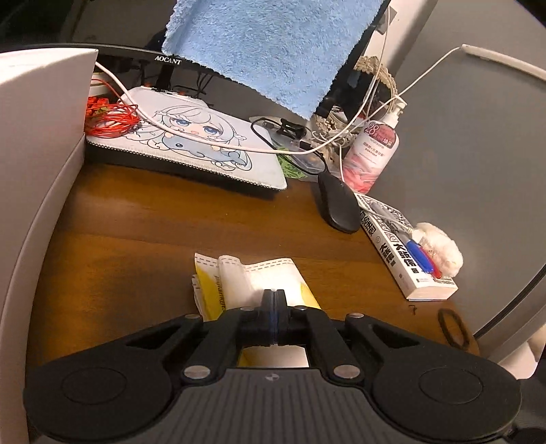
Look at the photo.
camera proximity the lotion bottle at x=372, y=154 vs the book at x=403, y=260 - the book
